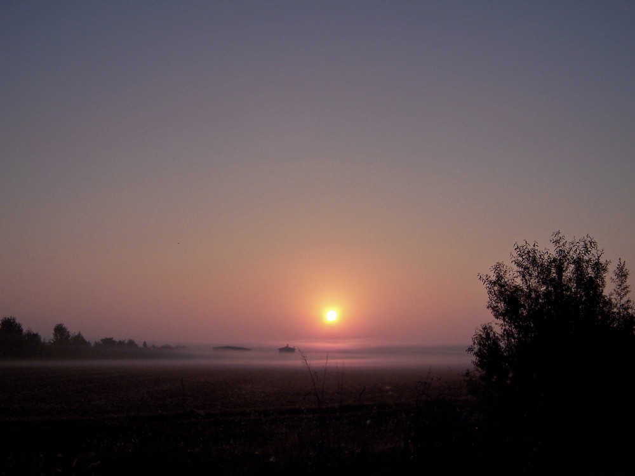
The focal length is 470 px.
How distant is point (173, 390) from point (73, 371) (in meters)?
33.5

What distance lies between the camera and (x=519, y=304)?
19.9 m

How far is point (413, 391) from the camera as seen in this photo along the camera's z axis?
124ft

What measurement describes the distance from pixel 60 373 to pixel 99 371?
24.8 feet

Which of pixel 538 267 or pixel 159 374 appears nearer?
pixel 538 267

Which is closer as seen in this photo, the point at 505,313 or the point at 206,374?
the point at 505,313

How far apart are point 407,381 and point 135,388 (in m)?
31.0

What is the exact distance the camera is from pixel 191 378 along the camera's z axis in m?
60.6

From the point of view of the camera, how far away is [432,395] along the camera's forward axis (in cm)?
1260

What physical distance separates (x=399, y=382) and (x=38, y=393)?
37161 mm

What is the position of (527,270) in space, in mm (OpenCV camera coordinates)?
(9176, 1402, 20641)

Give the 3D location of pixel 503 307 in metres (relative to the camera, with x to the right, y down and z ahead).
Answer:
(8.25, 3.08, 20.91)

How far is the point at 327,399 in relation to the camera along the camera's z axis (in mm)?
34469

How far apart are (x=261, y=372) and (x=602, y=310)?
65.0 m

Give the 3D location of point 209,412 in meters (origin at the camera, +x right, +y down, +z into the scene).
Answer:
(-6.37, 10.35, 27.94)

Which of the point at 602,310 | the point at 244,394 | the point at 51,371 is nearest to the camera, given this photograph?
the point at 602,310

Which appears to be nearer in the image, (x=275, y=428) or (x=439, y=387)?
(x=275, y=428)

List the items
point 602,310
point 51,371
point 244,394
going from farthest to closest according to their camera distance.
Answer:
1. point 51,371
2. point 244,394
3. point 602,310

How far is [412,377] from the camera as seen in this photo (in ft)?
228

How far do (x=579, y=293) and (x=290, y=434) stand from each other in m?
12.8

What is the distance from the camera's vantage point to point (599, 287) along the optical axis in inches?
766

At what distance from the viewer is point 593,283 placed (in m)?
19.3

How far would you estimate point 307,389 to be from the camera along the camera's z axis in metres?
44.4
